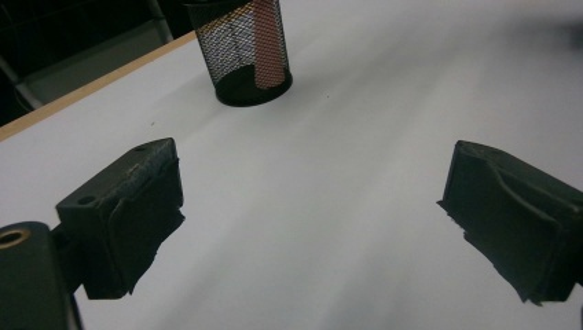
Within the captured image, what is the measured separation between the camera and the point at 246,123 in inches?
10.64

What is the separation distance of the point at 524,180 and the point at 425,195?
0.118m

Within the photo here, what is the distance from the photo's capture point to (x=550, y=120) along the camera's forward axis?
214 millimetres

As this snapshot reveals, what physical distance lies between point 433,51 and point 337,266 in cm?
27.4

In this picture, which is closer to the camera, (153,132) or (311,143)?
(311,143)

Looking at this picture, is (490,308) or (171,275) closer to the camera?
(490,308)

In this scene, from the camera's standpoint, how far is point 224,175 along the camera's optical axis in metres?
0.222

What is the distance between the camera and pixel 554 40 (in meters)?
0.303

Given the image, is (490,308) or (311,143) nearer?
(490,308)

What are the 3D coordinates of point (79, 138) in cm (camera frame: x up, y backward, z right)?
(2.6, -29.6, -21.1)

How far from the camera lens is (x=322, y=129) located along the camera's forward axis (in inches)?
9.65

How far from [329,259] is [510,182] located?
0.106 m

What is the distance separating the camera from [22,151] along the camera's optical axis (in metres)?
0.292

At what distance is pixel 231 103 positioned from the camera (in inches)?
11.69

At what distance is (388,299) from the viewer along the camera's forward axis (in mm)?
139

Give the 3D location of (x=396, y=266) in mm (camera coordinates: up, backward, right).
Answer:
(-52, -150, 54)

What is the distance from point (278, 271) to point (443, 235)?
91 mm

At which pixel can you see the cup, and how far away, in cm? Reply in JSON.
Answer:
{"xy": [242, 52], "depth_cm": 26.7}
